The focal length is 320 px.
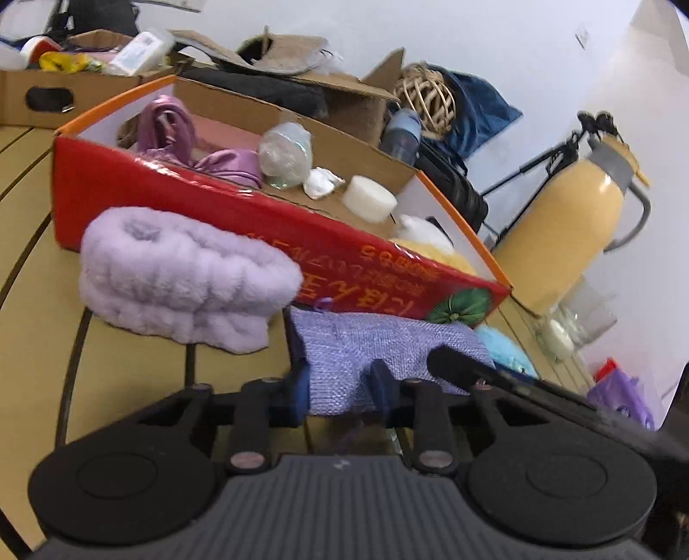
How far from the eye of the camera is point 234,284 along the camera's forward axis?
4.86 inches

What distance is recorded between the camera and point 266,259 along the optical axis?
142 millimetres

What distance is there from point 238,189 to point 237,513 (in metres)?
0.134

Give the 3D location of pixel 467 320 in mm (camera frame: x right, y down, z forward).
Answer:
(100, 26, 246)

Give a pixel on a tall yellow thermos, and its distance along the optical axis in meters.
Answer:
(564, 224), 0.372 meters

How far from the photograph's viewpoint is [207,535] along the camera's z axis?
0.120 feet

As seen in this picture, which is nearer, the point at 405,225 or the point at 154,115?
the point at 154,115

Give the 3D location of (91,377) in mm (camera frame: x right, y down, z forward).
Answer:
(-111, 39, 105)

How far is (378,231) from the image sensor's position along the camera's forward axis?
0.348 metres

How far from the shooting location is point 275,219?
0.152 m

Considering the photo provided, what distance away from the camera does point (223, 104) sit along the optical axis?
286 mm

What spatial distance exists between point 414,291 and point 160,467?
0.590ft

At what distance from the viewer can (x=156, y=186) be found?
0.414 feet

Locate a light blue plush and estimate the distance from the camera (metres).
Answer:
(508, 349), 0.230 metres

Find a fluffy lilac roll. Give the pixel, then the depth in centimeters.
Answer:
(185, 276), 11.3 centimeters

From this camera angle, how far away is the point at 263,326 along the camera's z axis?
0.510ft

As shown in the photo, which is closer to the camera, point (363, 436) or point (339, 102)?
point (363, 436)

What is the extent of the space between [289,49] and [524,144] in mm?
1011

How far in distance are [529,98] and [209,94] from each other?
114.8 centimetres

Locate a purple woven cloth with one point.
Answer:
[388, 340]

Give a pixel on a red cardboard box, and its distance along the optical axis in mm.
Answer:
(215, 203), 140 mm

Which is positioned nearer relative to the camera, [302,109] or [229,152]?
[229,152]
